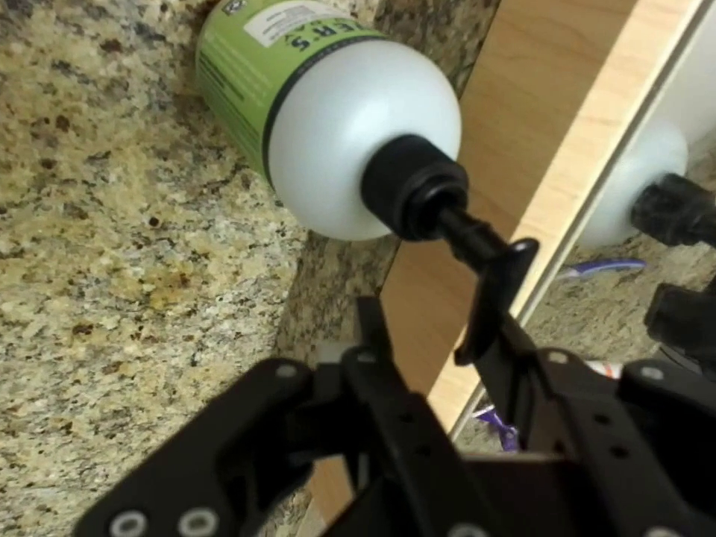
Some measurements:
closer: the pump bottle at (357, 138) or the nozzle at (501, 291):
The nozzle
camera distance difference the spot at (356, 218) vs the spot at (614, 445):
0.079 m
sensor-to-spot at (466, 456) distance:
0.099 m
